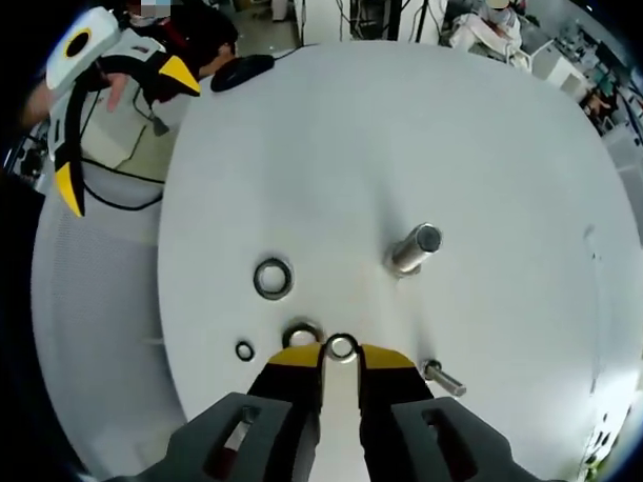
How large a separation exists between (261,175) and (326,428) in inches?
9.60

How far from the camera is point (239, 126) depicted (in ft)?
0.786

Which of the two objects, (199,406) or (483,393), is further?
(199,406)

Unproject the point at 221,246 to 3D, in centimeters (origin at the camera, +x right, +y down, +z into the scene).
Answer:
(-9.4, 0.5, 19.5)

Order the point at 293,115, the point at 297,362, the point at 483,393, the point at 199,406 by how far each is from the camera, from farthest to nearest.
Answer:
the point at 293,115 → the point at 199,406 → the point at 483,393 → the point at 297,362

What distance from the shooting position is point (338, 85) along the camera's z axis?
0.807ft

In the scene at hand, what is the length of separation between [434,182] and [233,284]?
0.688 ft

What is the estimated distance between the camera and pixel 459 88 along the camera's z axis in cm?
23.6

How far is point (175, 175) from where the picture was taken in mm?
231

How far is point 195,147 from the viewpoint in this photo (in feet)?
0.788

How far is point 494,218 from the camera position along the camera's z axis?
17.5cm

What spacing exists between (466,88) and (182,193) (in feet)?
1.421

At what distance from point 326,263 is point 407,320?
3.17 inches

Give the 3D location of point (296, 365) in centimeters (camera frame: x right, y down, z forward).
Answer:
(-1.1, 5.1, 8.1)

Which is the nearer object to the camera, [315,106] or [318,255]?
[318,255]

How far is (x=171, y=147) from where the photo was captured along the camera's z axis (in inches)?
30.52

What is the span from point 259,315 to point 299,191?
0.115 meters

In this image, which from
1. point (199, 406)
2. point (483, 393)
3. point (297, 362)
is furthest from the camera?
point (199, 406)

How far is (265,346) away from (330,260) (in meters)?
0.091

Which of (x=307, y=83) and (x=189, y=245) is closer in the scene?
(x=189, y=245)

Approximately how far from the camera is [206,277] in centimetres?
18.8

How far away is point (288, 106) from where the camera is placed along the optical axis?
0.788ft

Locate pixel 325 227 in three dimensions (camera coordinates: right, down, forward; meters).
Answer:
(0.004, -0.011, 0.189)
